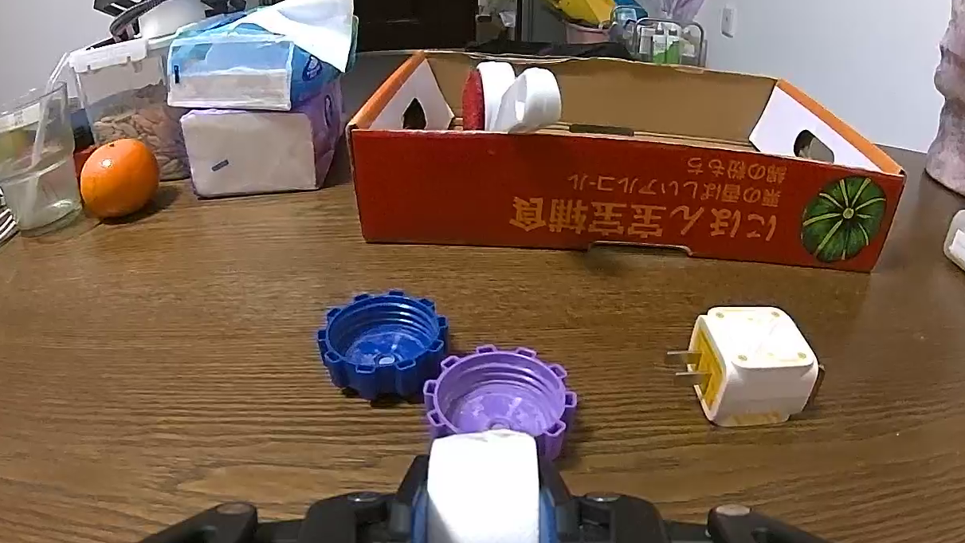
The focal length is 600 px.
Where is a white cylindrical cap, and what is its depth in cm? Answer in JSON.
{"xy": [484, 514], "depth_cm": 11.2}
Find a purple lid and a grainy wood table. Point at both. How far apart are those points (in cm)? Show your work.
Purple lid: pixel (500, 403), depth ≈ 23.0 cm
Grainy wood table: pixel (90, 367), depth ≈ 25.4 cm
Gap in the image plane ≈ 20.6 cm
Depth gap = 25.4 - 23.0 = 2.4 cm
Total distance = √(gap in the image plane² + depth gap²) = √(20.6² + 2.4²) = 20.7 cm
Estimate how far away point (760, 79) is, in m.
0.468
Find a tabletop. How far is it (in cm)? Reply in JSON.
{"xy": [170, 367], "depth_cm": 25.7}
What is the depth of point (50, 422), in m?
0.223
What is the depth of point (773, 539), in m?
0.088
